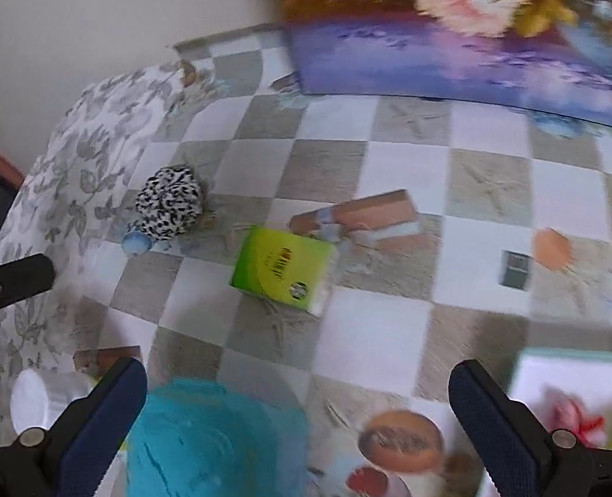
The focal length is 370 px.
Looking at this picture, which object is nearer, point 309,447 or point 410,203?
point 309,447

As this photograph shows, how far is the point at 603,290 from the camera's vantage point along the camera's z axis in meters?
0.185

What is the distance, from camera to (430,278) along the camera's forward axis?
0.230m

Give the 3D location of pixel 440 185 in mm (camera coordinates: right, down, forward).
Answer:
(99, -47, 254)

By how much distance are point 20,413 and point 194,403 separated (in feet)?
0.438

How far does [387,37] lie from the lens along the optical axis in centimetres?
25.9

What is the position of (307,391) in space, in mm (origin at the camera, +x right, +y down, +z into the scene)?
(1, 93, 224)

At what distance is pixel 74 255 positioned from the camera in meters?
0.350

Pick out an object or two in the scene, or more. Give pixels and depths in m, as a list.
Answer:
- teal toy (216, 463): 0.135 m
- counter (406, 167): 0.269 m

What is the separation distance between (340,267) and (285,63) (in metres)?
0.240

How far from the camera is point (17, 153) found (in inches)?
38.47

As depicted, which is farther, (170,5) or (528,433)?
(170,5)

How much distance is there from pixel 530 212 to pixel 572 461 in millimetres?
212

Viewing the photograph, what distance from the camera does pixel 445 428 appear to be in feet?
0.621

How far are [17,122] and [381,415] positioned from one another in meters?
1.149

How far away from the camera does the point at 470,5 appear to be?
0.209m

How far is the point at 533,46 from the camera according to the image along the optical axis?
212mm

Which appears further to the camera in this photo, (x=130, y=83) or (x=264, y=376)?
(x=130, y=83)
